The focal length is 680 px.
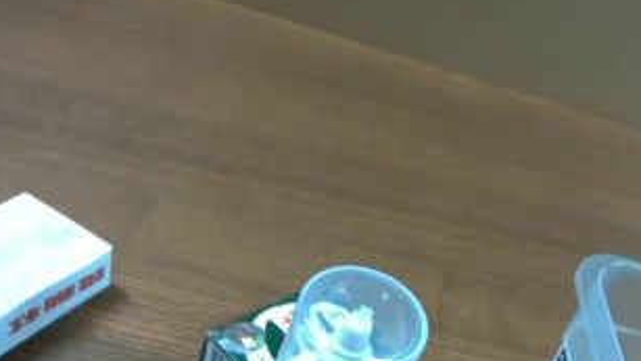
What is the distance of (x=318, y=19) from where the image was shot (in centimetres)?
60.8

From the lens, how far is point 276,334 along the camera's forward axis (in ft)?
0.940

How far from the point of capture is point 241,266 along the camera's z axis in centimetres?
35.2

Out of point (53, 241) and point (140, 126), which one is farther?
point (140, 126)

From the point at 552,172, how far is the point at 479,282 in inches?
6.63

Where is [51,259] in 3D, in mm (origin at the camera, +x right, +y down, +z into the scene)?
(-108, 33, 295)

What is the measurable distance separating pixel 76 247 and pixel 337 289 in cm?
17.6

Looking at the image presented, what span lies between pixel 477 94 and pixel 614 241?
0.630 ft

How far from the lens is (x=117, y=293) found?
322 millimetres

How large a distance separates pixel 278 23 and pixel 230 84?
0.125 meters

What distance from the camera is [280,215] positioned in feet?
1.287

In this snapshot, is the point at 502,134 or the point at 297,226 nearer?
the point at 297,226

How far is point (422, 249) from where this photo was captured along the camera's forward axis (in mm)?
396

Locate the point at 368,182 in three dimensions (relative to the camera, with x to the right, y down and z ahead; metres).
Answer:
(0.032, 0.001, 0.440)

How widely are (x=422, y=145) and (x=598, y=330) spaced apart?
27.7cm

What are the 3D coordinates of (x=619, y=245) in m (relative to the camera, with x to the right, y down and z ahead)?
(0.209, 0.045, 0.449)

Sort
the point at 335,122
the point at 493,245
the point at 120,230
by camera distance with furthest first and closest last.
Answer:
the point at 335,122, the point at 493,245, the point at 120,230

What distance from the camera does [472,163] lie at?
489 mm

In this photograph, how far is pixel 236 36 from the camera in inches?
22.10

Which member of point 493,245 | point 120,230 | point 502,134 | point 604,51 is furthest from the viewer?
point 604,51

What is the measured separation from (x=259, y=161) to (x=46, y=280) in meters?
0.168

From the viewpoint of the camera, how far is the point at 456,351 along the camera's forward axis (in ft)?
1.101
